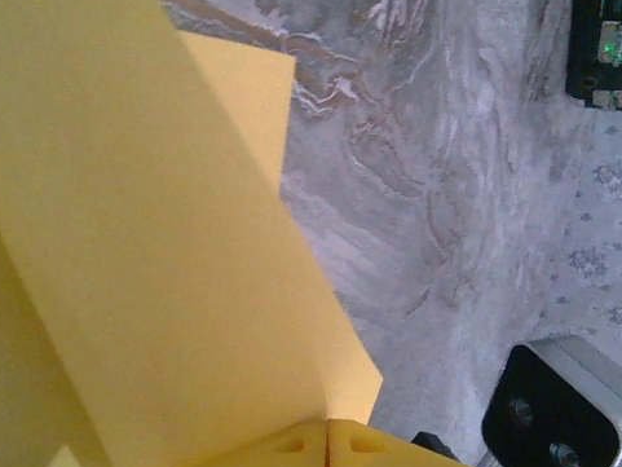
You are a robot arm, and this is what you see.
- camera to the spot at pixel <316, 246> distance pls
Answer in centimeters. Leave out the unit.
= 13.3
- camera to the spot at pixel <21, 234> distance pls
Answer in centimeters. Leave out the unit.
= 6.7
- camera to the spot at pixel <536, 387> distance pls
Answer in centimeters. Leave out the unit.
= 14.2
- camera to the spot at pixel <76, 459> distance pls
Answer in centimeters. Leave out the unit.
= 8.3
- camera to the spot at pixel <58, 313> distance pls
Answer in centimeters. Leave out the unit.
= 7.4
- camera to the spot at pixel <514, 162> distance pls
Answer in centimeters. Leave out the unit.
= 29.6
